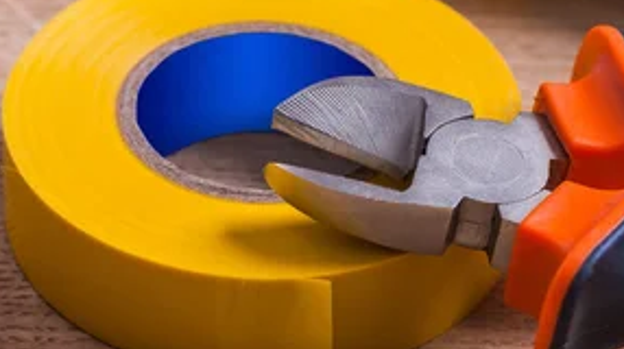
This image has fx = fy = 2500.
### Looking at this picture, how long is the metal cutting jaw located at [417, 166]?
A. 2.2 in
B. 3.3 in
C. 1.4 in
C. 1.4 in

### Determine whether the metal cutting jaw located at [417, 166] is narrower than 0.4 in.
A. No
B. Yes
A. No

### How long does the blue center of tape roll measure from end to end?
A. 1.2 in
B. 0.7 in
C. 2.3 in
A. 1.2 in

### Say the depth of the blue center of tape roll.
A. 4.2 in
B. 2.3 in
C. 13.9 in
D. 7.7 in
C. 13.9 in

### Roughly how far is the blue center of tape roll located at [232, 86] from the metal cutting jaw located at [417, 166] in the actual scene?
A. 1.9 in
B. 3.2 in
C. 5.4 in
A. 1.9 in

